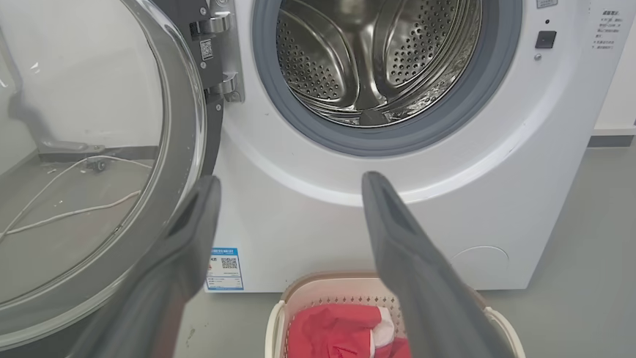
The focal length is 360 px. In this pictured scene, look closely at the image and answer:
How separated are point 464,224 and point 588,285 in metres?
0.360

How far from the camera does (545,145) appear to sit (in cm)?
51.8

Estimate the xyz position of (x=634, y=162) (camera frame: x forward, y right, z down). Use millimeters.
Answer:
(1109, 982, -50)

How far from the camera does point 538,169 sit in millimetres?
540

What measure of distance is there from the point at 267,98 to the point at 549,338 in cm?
62.9

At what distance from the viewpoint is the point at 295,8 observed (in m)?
0.762

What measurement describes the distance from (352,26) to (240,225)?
1.655 ft

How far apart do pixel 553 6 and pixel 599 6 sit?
49 mm

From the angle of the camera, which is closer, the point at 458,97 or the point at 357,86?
the point at 458,97

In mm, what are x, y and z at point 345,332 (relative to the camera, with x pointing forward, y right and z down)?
(549, 40, 229)

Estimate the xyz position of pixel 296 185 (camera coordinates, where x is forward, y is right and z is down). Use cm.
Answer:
(56.1, -3.5, 0.9)

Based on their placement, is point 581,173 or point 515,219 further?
point 581,173

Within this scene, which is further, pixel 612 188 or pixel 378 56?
pixel 612 188

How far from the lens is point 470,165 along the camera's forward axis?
21.80 inches

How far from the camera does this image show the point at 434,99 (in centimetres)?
53.5

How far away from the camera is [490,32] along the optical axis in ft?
1.524

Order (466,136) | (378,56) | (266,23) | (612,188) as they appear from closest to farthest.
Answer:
(266,23) < (466,136) < (378,56) < (612,188)

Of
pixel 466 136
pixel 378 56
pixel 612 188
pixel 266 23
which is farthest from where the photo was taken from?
pixel 612 188

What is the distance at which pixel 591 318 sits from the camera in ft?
2.193

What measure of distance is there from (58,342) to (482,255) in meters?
0.612

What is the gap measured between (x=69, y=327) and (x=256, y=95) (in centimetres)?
33.8

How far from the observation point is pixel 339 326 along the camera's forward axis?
21.68 inches

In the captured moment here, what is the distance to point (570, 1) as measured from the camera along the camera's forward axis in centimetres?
42.9
